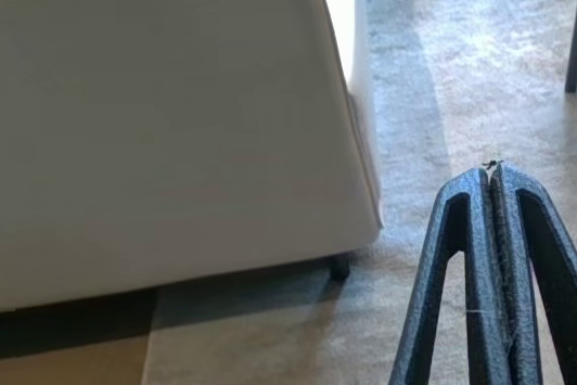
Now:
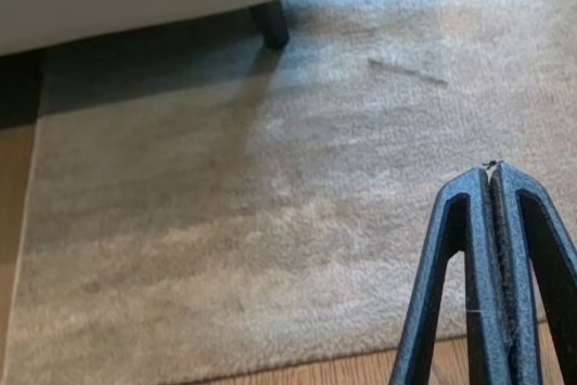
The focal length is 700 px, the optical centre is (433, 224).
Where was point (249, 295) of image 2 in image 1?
out of view
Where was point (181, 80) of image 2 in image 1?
[265, 303]
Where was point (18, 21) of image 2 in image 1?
[160, 266]
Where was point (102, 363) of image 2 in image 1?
out of view
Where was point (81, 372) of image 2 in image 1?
out of view
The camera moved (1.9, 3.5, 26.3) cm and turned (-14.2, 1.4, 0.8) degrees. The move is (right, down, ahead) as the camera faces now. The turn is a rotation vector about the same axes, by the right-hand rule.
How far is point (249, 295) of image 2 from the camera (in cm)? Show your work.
In image 1: out of view, so can't triangulate
Depth ≈ 79.8 cm
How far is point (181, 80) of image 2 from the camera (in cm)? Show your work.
In image 1: (265, 303)
Lens distortion: small
Without the rotation = (265, 303) rotated by (14.2, -1.4, -0.8) degrees = (246, 131)
Shift in x = 246 - 181 = 65 px
Pixels from centre = 246 - 433 = -187 px
Depth = (focal length · move right - pixels from centre · move ahead) / shift = (700 · 1.9 - (-187) · 26.3) / 65 = (1330 - (-4918.1)) / 65 = 6248.1 / 65 = 96.1 cm
